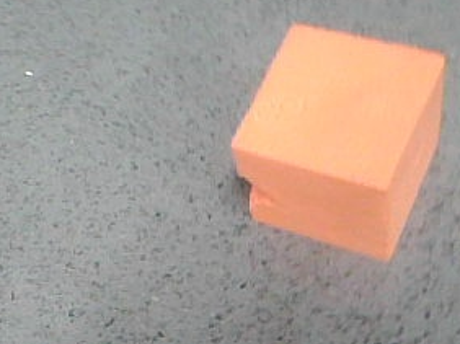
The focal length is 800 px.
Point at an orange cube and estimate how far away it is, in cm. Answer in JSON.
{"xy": [333, 145], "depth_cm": 27.7}
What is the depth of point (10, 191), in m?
0.378
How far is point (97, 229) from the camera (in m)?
0.358
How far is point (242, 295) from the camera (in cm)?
32.7
